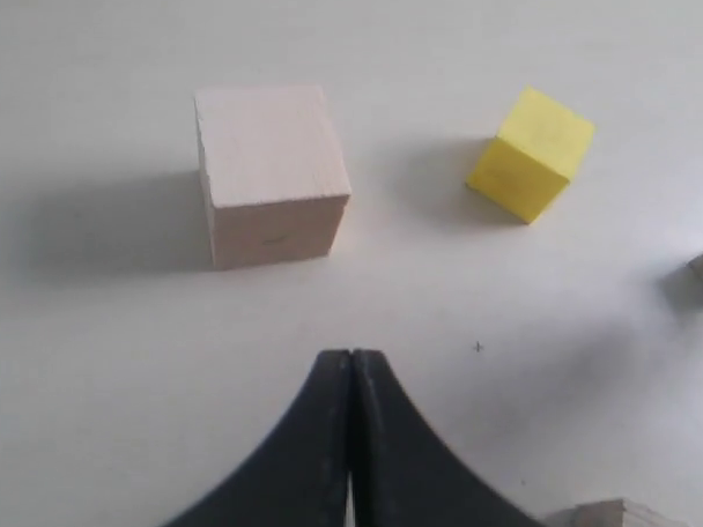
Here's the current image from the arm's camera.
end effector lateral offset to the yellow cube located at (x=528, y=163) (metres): right by 0.123
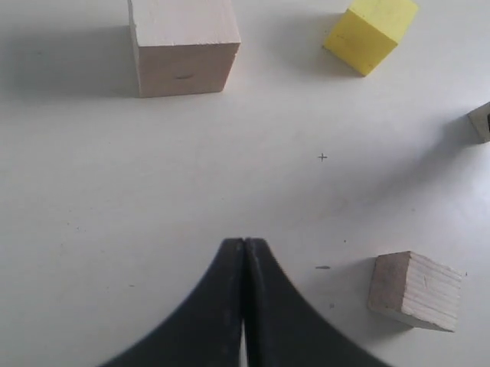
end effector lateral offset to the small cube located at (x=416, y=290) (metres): right by 0.134
